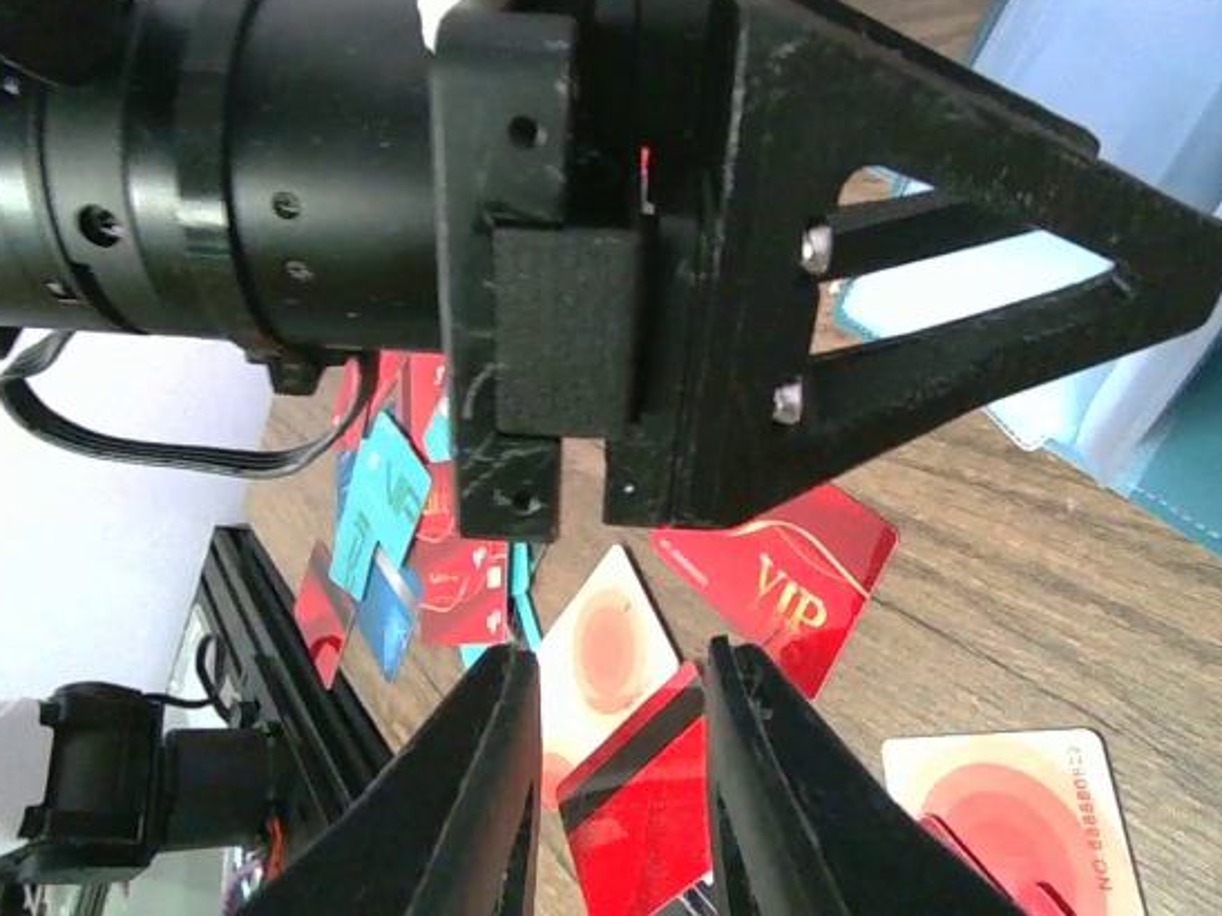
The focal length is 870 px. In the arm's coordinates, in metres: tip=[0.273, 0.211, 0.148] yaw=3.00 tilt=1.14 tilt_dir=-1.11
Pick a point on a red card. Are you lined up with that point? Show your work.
Red card: at (794, 575)
Spot straight below the gripper: (1146, 723)
Gap right in the image ~ -0.086 m
Gap up in the image ~ 0.042 m
Image right, in the arm's axes = (cos(yaw), sin(yaw)) = (cos(3.00), sin(3.00)) = (-0.990, 0.141)
Image up, in the arm's axes = (-sin(yaw), cos(yaw)) = (-0.141, -0.990)
Move = gap right * image right + gap up * image up = -0.086 * (-0.990, 0.141) + 0.042 * (-0.141, -0.990) = (0.079, -0.054) m
New position = tip + move = (0.273, 0.211) + (0.079, -0.054) = (0.352, 0.157) m
Distance to move = sqrt(0.079**2 + (-0.054)**2) = 0.096 m
Lined up (within 0.02 m)? 0.096 >= 0.02, so no
